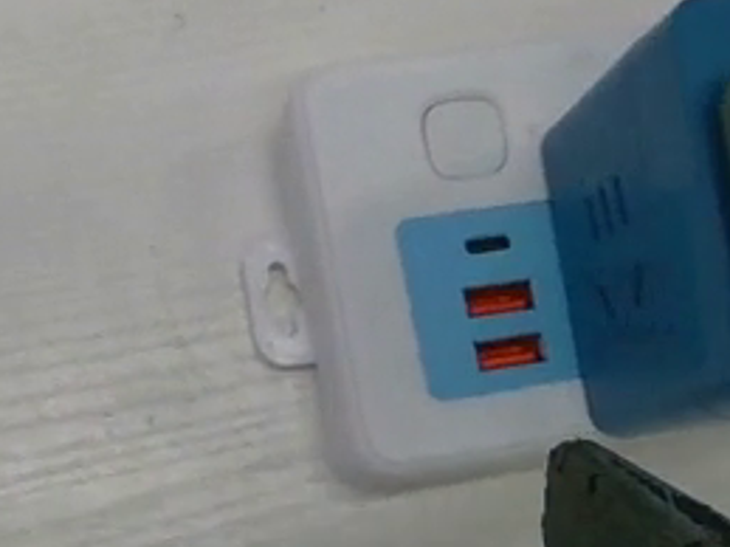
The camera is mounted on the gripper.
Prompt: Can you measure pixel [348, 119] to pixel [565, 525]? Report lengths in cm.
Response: Approx. 10.9 cm.

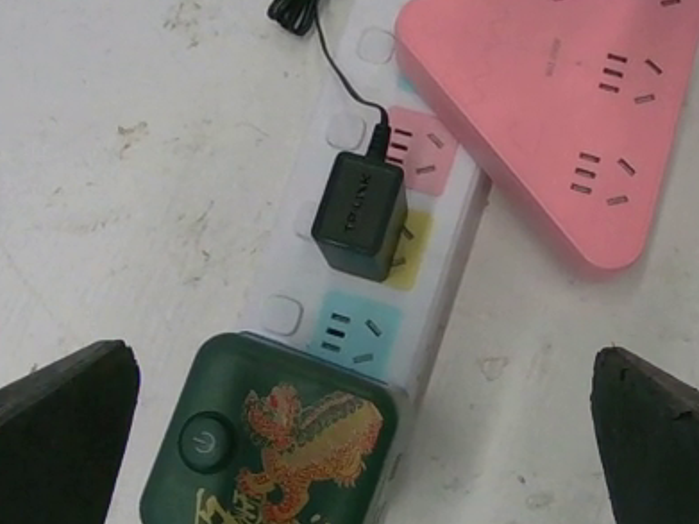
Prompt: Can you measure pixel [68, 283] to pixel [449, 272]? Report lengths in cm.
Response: Approx. 18.4 cm.

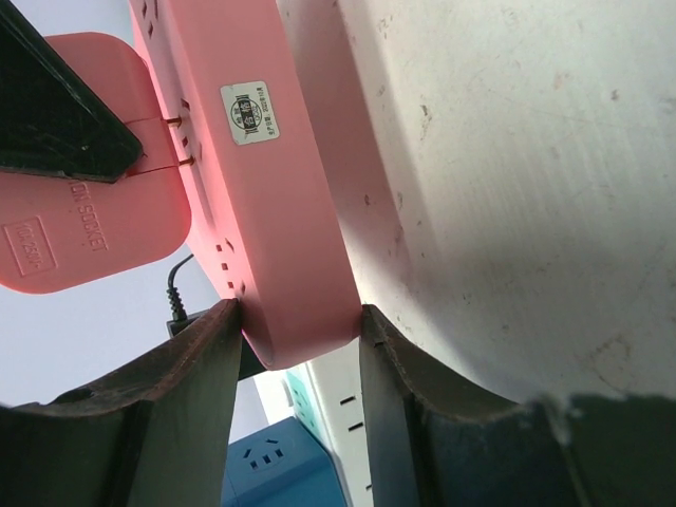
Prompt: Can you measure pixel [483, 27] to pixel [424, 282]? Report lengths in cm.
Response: Approx. 7.6 cm.

